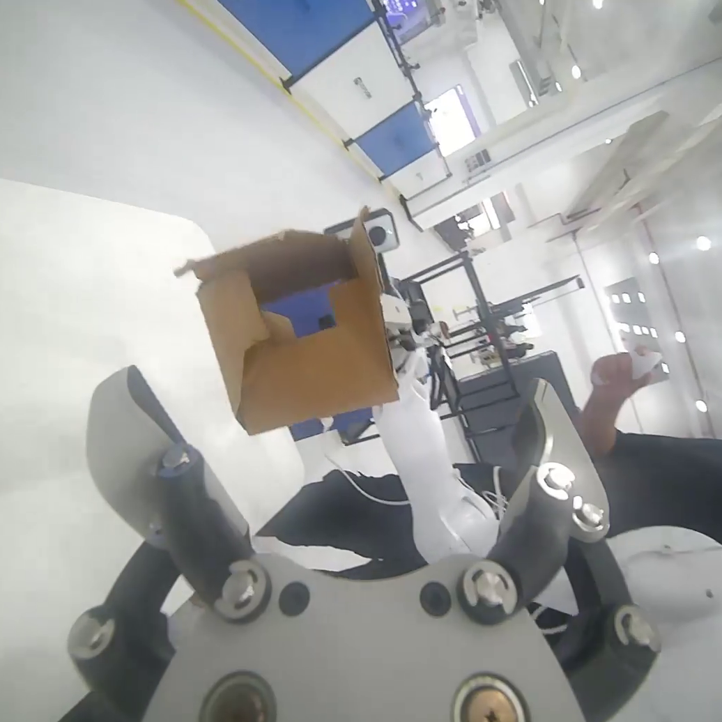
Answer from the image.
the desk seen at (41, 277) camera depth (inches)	15.6
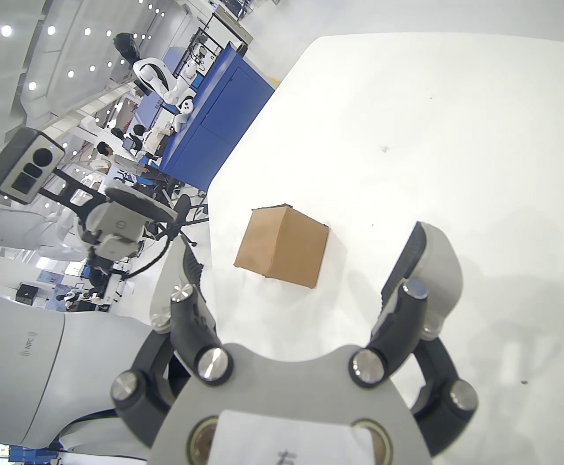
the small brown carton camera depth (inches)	9.3
